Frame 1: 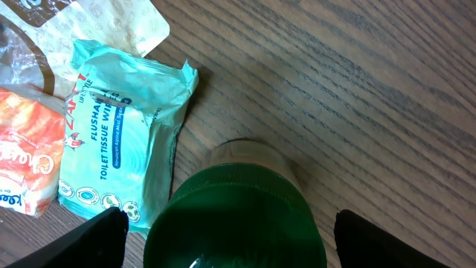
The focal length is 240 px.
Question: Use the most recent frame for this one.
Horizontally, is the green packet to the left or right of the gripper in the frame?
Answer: Left.

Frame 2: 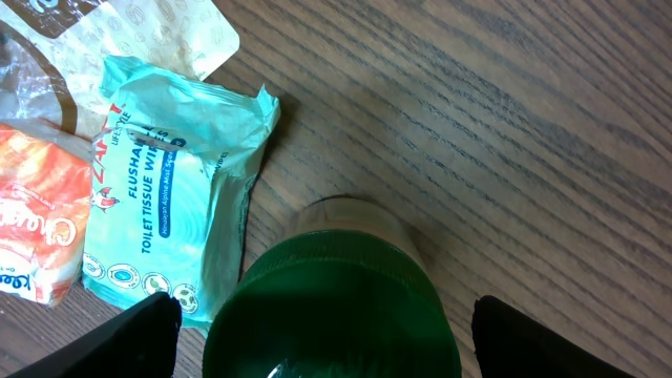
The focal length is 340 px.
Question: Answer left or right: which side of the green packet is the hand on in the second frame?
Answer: Right.

